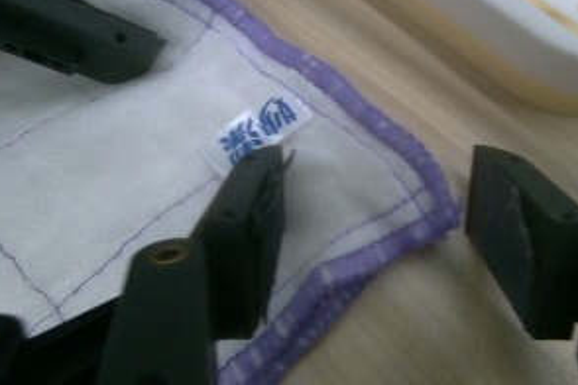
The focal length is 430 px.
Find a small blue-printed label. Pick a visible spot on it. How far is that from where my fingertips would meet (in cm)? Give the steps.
Where the fingertips would meet: at (371, 174), depth: about 11.2 cm
Small blue-printed label: at (264, 126), depth: about 9.4 cm
Ahead = object depth - fingertip depth = 9.4 - 11.2 = -1.8 cm
Right of the fingertips: about -2.5 cm
Down from the fingertips: about -1.2 cm
Distance = sqrt(ahead^2 + right^2 + down^2) = sqrt((-1.8)^2 + (-2.5)^2 + (-1.2)^2) = 3.3 cm
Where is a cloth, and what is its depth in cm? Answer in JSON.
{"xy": [69, 171], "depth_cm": 9.9}
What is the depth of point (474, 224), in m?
0.105
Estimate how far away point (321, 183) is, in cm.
9.0
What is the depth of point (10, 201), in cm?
10.2
